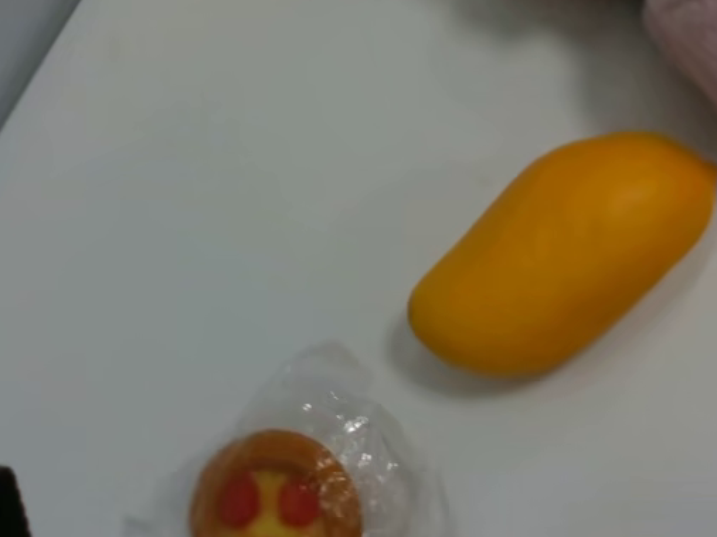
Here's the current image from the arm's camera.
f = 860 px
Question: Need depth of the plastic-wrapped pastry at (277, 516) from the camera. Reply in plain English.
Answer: The distance from the camera to the plastic-wrapped pastry at (277, 516) is 338 mm.

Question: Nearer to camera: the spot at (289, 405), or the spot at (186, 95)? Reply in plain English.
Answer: Between the spot at (289, 405) and the spot at (186, 95), the one closer to the camera is the spot at (289, 405).

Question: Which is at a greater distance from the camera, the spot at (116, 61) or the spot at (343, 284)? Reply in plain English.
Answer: Of the spot at (116, 61) and the spot at (343, 284), the one sitting further away is the spot at (116, 61).

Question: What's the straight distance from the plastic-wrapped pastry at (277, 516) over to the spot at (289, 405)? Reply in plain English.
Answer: distance from the plastic-wrapped pastry at (277, 516) to the spot at (289, 405) is roughly 51 mm

